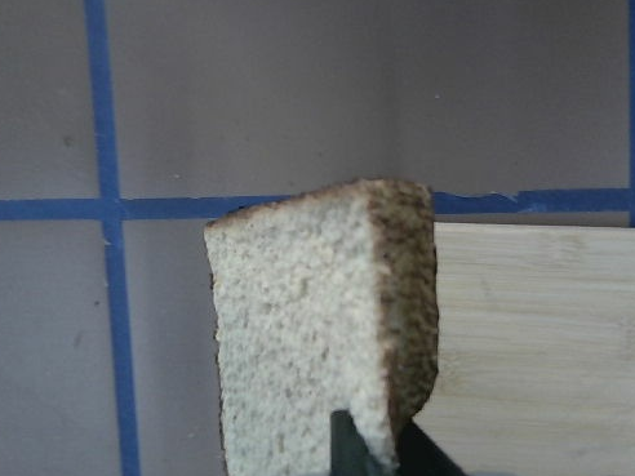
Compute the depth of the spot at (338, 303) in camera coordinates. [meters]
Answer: Close to 0.147 m.
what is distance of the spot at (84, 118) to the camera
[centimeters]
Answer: The depth is 27.8 cm.
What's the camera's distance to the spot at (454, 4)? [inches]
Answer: About 9.8 in from the camera.
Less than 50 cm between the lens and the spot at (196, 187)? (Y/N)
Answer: Y
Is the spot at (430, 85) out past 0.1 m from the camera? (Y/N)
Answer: Y
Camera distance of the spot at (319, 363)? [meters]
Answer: Roughly 0.154 m.
